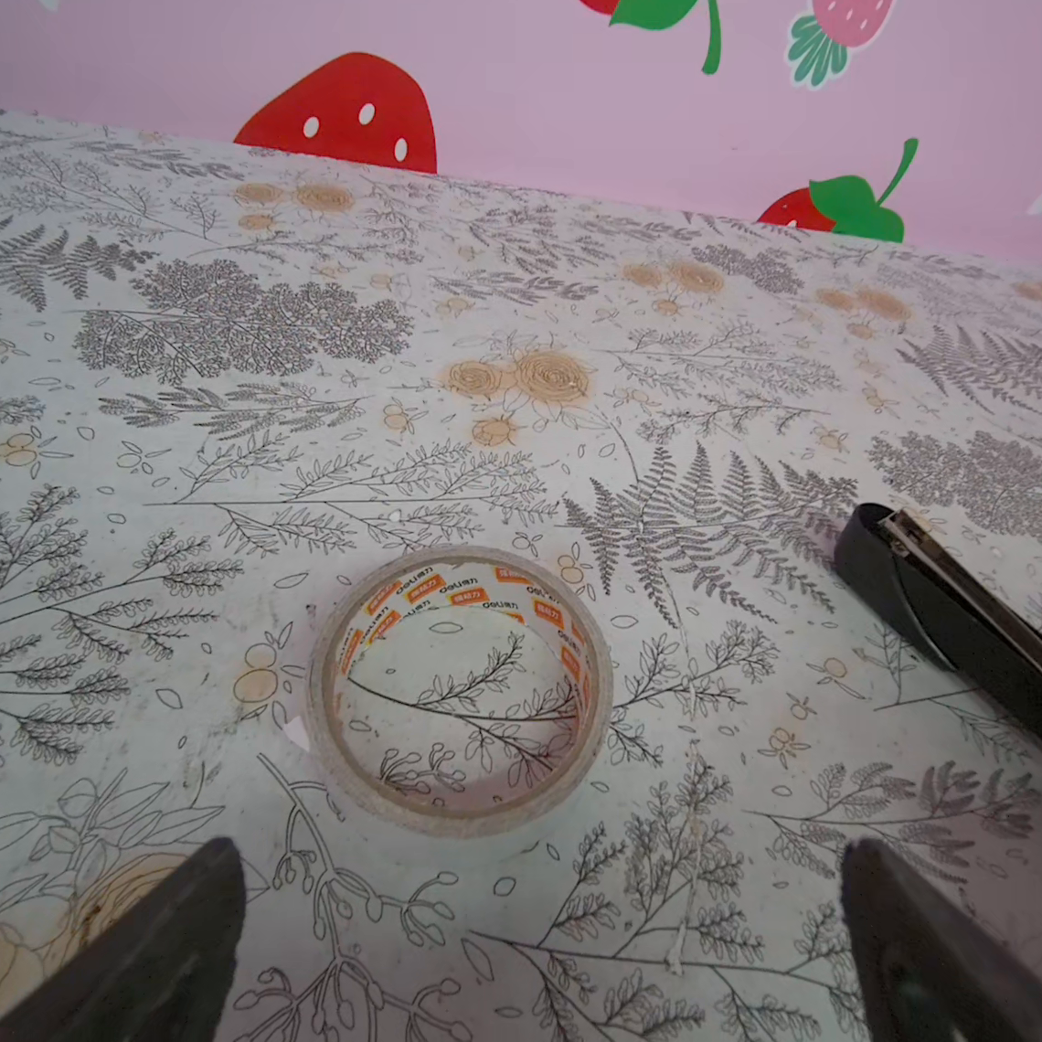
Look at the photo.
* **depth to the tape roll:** 21cm
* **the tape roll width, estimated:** 9cm
